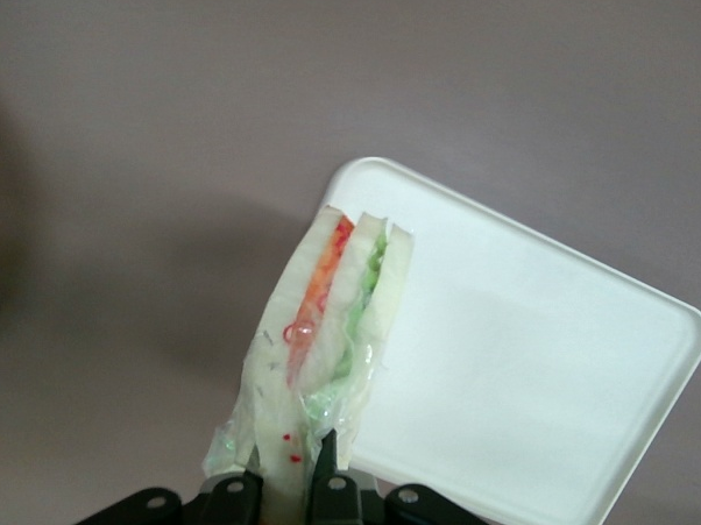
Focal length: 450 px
Input: The sandwich @ (330, 346): more than 20 centimeters from the lens or not? (yes/no)
Output: no
Input: Point (677, 86): more than 80 centimeters from the lens or not? (yes/no)
Output: no
Input: Point (583, 309): more than 23 centimeters from the lens or not? (yes/no)
Output: yes
Input: Point (200, 433): more than 20 centimeters from the lens or not? (yes/no)
Output: yes
Input: Point (390, 376): more than 20 centimeters from the lens or not? (yes/no)
Output: yes
Input: Point (204, 8): more than 70 centimeters from the lens or not? (yes/no)
Output: no
Input: What distance separates point (671, 448) from the camera, in cm? Answer in a sentence.
Output: Measured from the camera, point (671, 448) is 44.2 centimeters away.
